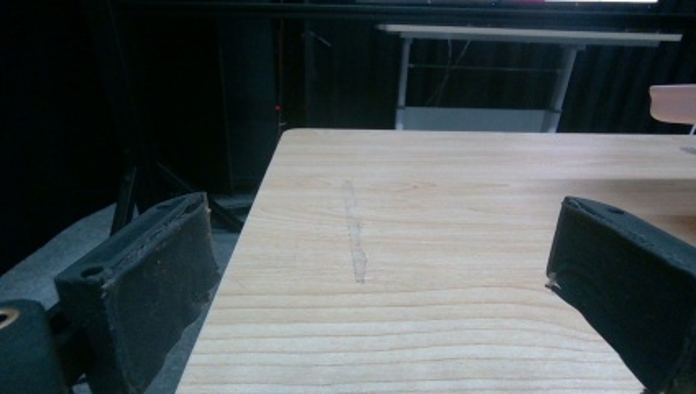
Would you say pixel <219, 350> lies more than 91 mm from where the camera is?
yes
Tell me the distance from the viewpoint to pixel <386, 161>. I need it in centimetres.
42 cm
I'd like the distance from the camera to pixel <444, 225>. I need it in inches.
12 in
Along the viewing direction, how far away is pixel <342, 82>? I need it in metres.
1.28 m
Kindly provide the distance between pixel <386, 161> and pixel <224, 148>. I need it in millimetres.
1022 mm
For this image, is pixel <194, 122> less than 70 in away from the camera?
yes
